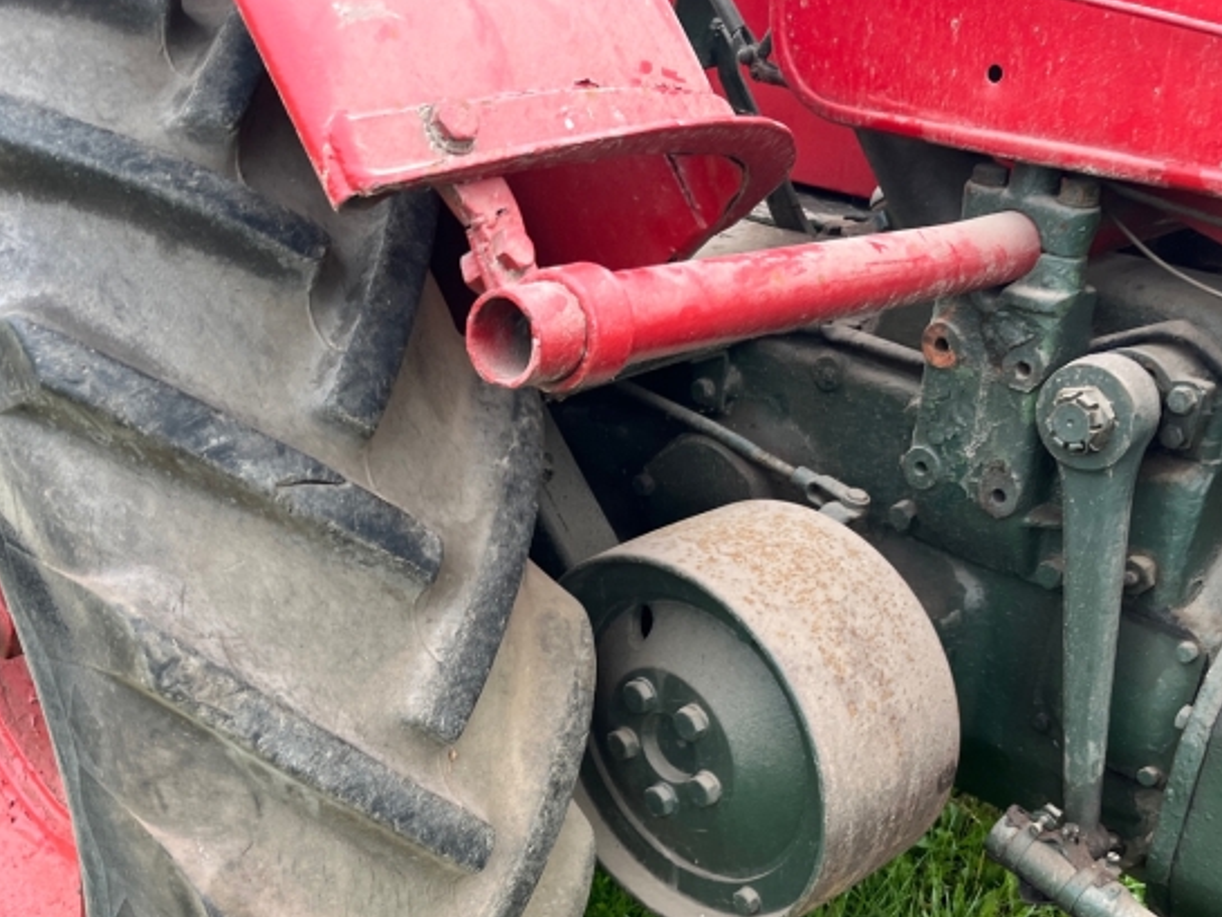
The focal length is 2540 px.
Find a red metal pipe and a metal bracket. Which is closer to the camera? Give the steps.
Red metal pipe: at (729, 299), depth ≈ 167.5 cm
Metal bracket: at (1093, 548), depth ≈ 187.4 cm
Comparison: 167.5 < 187.4
Closer to the camera: red metal pipe
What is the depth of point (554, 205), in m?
1.892
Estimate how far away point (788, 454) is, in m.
2.153
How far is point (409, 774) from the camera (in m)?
1.768
